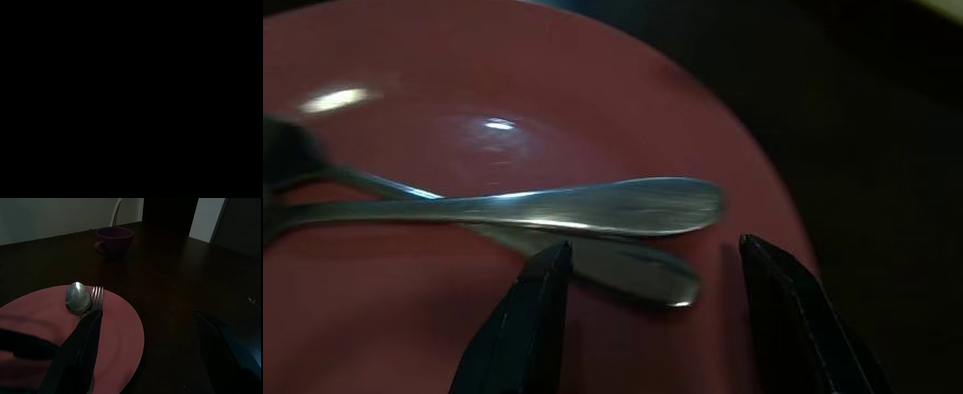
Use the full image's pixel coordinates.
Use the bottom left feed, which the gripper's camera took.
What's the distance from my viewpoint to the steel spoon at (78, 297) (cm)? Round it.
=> Around 24 cm.
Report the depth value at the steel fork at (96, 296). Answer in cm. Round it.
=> Around 27 cm.
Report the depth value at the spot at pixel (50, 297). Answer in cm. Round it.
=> Around 27 cm.
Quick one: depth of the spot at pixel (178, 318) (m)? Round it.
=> Around 0.27 m.
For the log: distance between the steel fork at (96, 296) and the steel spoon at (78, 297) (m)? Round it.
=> Around 0.04 m.
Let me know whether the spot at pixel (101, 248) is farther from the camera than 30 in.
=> Nope.
